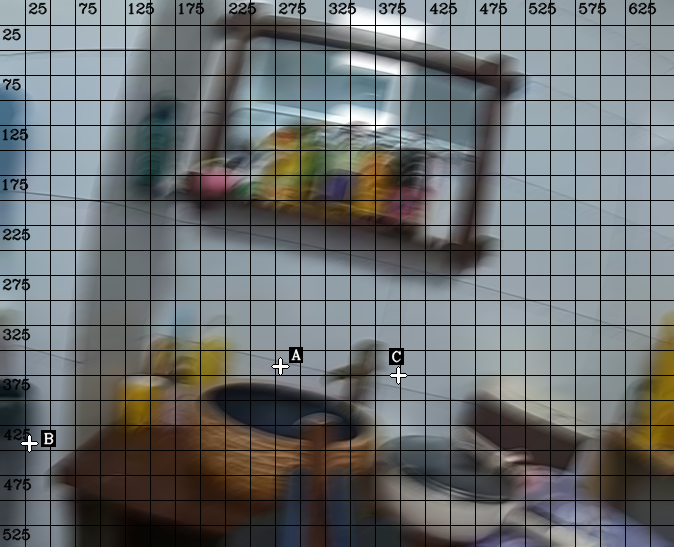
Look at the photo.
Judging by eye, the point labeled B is 777mm from the camera.
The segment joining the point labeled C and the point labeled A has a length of 294mm.
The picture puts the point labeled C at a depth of 1182mm.
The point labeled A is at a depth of 1178mm.
